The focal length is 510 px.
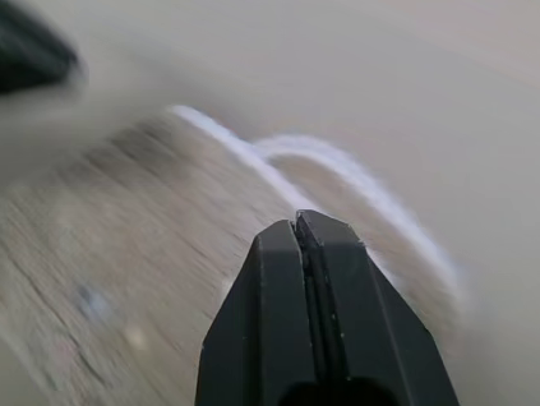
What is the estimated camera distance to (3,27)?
0.134m

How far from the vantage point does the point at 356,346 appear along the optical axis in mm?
62

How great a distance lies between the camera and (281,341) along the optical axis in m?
0.062

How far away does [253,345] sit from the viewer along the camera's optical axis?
6.3cm

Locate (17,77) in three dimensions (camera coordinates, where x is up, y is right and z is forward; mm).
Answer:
(35, -70, 135)

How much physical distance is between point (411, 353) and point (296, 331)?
1.5 cm

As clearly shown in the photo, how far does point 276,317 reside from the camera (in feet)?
0.212

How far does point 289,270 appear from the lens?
72mm

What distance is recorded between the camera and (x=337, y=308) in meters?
0.066

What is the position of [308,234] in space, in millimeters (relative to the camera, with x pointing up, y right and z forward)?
(-5, 6, 82)

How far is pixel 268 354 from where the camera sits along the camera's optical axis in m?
0.060

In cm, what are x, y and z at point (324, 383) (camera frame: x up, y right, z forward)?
(-2.2, 0.7, 6.1)

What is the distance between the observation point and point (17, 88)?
0.137 meters
